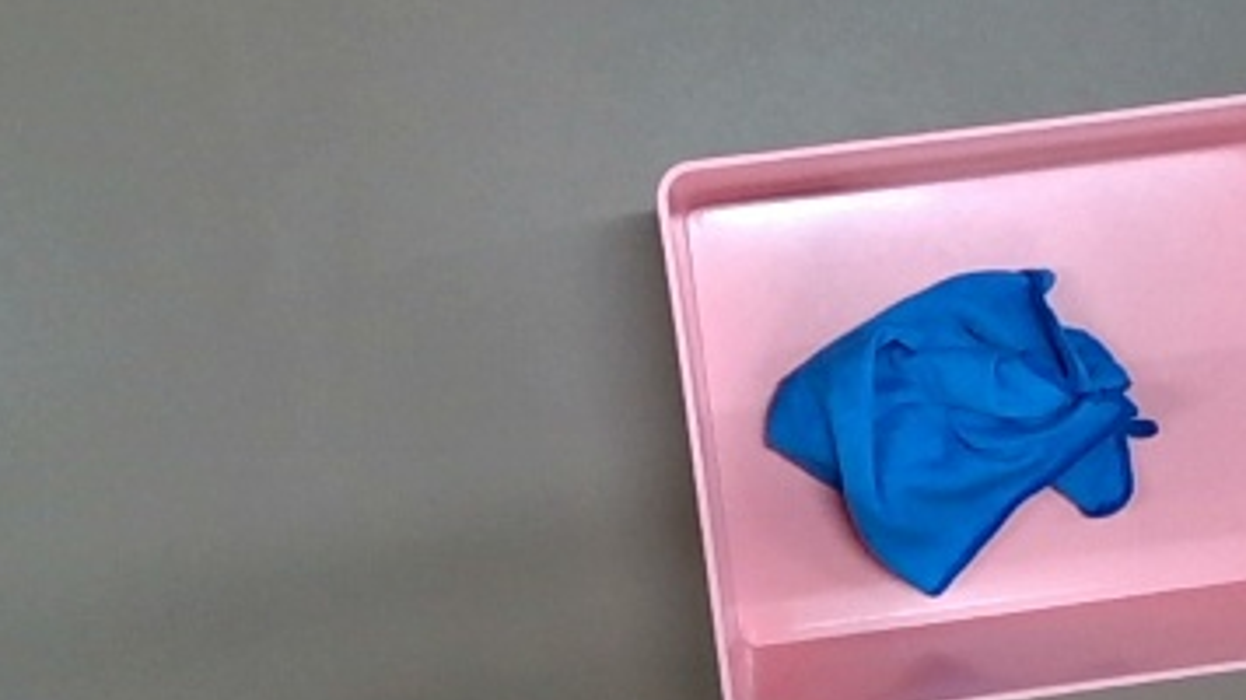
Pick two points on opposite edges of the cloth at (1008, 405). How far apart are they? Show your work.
True size ≈ 14.3 cm
Edge pixels: (844, 503), (1103, 350)
Apparent size = √((1103 - 844)² + (503 - 350)²) = 301 px
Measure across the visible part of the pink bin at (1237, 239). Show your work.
True size ≈ 25.5 cm
Edge pixels: (1042, 125), (1112, 685)
Apparent size = √((1112 - 1042)² + (685 - 125)²) = 564 px
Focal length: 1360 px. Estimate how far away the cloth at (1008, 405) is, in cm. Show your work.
Distance from the camera = focal length × true size / apparent size = 1360 × 14.3 / 301 = 64.6 cm
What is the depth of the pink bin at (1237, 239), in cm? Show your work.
Distance from the camera = focal length × true size / apparent size = 1360 × 25.5 / 564 = 61.5 cm
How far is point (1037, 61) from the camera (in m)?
0.65
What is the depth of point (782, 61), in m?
0.64
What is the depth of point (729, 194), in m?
0.63
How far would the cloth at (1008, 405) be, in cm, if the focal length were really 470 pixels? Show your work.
Distance from the camera = focal length × true size / apparent size = 470 × 14.3 / 301 = 22.3 cm
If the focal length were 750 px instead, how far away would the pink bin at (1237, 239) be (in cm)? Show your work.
Distance from the camera = focal length × true size / apparent size = 750 × 25.5 / 564 = 33.9 cm
